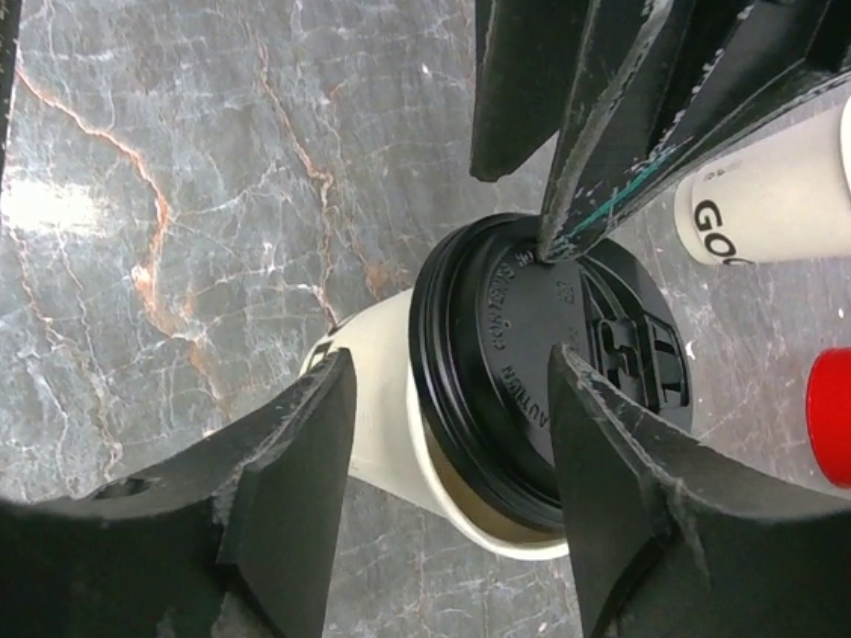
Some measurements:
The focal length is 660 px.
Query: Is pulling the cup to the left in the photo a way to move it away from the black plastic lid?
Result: No.
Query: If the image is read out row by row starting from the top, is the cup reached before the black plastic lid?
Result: Yes.
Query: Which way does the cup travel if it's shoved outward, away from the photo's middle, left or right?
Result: Right.
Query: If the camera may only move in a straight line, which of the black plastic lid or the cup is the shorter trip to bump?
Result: The black plastic lid.
